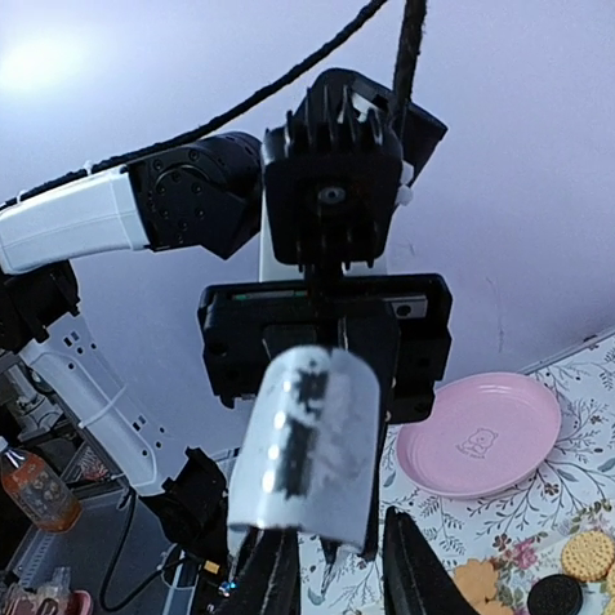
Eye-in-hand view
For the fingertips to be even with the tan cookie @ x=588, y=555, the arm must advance 106 mm.
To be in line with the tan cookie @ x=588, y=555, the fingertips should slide 213 mm to the right.
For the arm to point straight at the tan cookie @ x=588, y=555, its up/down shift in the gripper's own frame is 223 mm down.
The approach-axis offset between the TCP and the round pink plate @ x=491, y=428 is 316 mm.
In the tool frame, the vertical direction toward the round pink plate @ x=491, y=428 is down.
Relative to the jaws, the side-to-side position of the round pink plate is 188 mm to the right.
